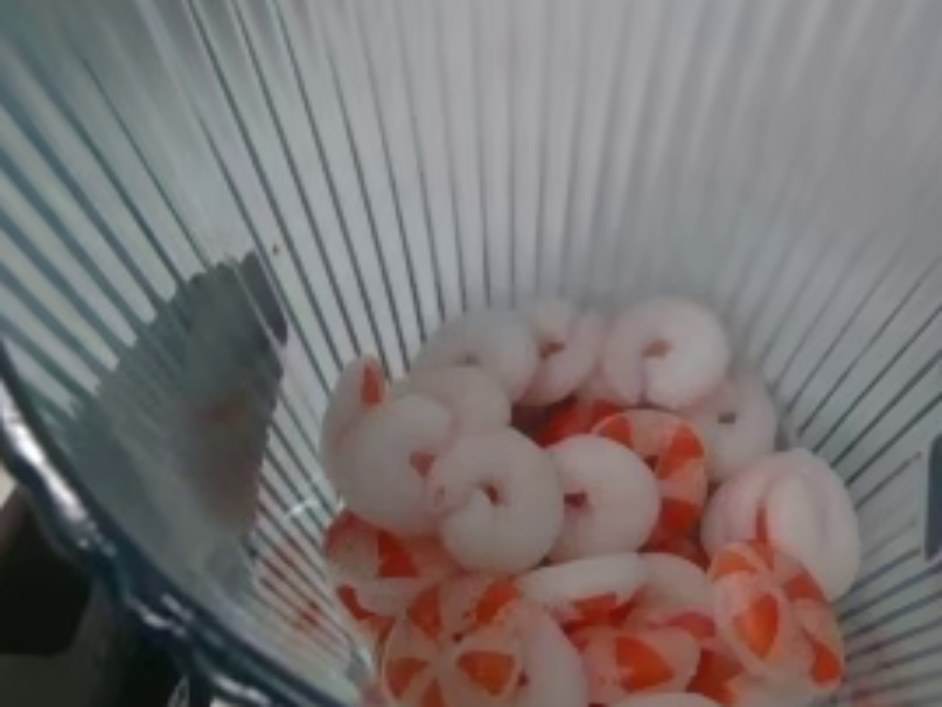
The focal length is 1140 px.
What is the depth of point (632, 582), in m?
0.13
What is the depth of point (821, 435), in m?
0.15
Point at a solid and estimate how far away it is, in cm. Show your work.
Pixel: (576, 547)
Edge pixels: (601, 438), (605, 553)
Span in pixels = sqrt((605 - 601)^2 + (553 - 438)^2) = 115 px
Actual span: about 1.4 cm
Distance from the camera = focal length * actual span / span in pixels = 1140 * 1.4 / 115 = 13.9 cm
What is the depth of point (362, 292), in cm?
14.3
